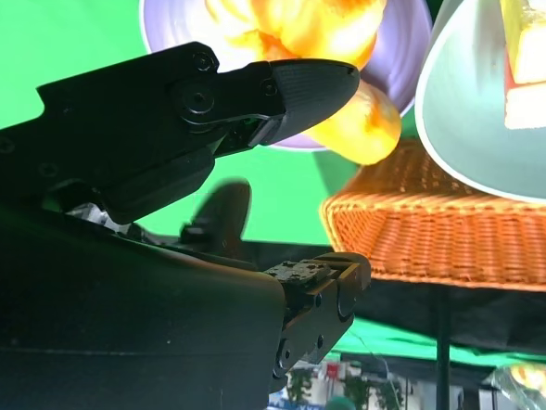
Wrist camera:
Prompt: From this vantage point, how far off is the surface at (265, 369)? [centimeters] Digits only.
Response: 8.0

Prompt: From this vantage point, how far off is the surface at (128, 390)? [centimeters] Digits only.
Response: 5.7

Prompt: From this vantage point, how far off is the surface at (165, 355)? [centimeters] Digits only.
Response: 6.1

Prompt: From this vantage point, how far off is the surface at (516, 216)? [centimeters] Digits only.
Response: 39.1

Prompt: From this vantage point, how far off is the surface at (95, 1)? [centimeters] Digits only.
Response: 25.7

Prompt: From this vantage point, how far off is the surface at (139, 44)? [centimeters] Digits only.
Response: 28.3

